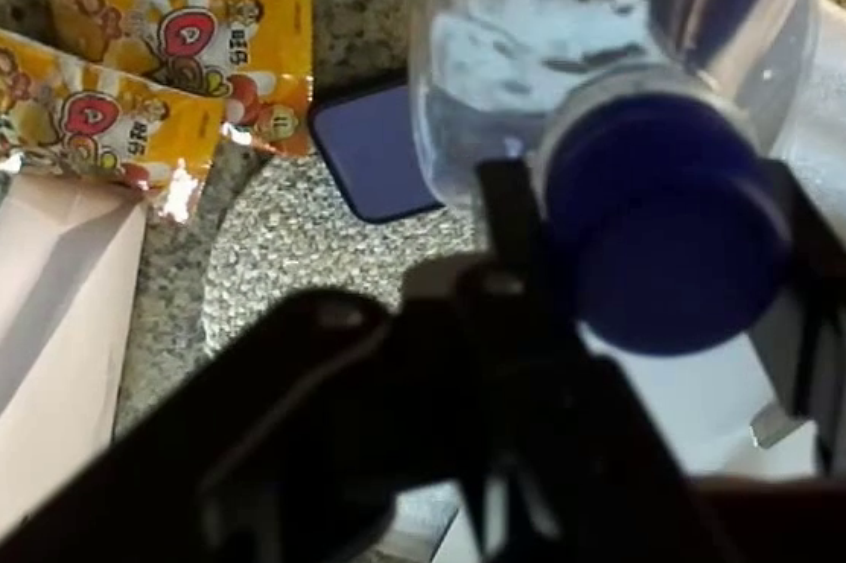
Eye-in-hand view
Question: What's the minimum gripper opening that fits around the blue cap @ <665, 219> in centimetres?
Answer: 2.8 cm

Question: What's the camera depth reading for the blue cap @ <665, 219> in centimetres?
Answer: 13.8 cm

